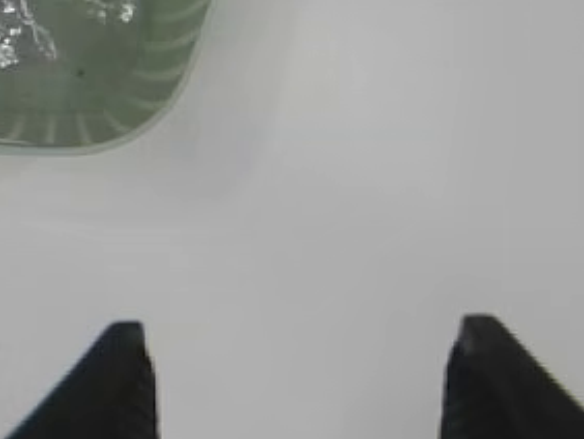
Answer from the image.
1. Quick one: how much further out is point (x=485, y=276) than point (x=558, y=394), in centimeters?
Point (x=485, y=276) is farther from the camera than point (x=558, y=394) by 29.9 centimetres.
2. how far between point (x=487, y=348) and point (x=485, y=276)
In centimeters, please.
Straight-line distance, point (x=487, y=348) to point (x=485, y=276): 29.5 centimetres.
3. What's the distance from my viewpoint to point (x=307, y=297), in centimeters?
Point (x=307, y=297) lies at roughly 38.5 centimetres from the camera.
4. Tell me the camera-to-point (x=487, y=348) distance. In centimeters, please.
The camera is separated from point (x=487, y=348) by 10.9 centimetres.
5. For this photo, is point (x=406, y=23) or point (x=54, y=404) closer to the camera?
Of point (x=406, y=23) and point (x=54, y=404), the lower depth value goes to point (x=54, y=404).
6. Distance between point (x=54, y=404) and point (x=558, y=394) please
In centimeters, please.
The Euclidean distance from point (x=54, y=404) to point (x=558, y=394) measures 4.8 centimetres.
